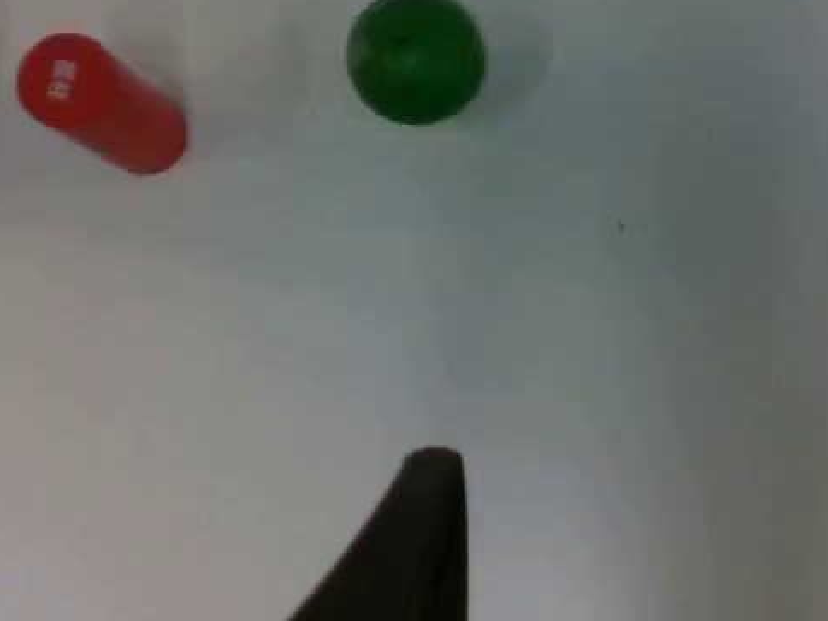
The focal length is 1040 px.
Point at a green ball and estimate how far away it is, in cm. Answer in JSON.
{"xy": [414, 43], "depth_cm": 31.4}
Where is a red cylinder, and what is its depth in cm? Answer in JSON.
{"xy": [76, 89], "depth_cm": 29.7}
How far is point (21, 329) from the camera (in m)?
0.350
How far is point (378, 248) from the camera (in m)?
0.345
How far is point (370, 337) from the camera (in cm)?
34.0
